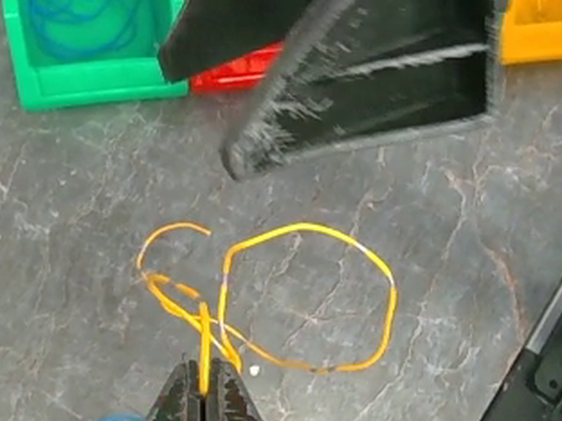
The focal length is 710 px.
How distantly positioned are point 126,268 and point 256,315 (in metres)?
0.097

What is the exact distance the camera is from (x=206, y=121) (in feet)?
1.806

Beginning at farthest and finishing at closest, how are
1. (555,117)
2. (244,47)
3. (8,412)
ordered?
(555,117) → (8,412) → (244,47)

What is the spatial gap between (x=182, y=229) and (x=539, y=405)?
28.6 cm

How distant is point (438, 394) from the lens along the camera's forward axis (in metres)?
0.501

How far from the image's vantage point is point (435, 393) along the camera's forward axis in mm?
500

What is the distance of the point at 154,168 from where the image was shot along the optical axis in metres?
0.526

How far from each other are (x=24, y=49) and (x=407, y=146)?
0.297 metres

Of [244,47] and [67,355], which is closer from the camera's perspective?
[244,47]

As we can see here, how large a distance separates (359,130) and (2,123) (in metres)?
0.376

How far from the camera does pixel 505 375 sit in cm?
51.7

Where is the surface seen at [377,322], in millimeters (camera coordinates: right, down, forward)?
(69, 82, 513)

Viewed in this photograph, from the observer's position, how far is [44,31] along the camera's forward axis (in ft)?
1.809

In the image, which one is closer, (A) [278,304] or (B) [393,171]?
(A) [278,304]

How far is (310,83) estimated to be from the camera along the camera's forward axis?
0.207 metres

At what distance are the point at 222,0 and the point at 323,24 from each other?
93mm

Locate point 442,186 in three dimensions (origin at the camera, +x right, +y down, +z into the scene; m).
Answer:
(0.124, -0.018, 0.569)

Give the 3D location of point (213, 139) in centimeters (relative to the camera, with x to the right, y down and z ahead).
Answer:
(-5.2, -5.3, 54.5)

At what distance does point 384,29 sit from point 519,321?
385mm

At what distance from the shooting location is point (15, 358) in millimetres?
450

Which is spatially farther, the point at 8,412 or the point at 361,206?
the point at 361,206

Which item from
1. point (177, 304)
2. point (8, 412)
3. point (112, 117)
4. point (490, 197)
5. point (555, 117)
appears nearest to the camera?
point (8, 412)

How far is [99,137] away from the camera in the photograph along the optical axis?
52.7 centimetres
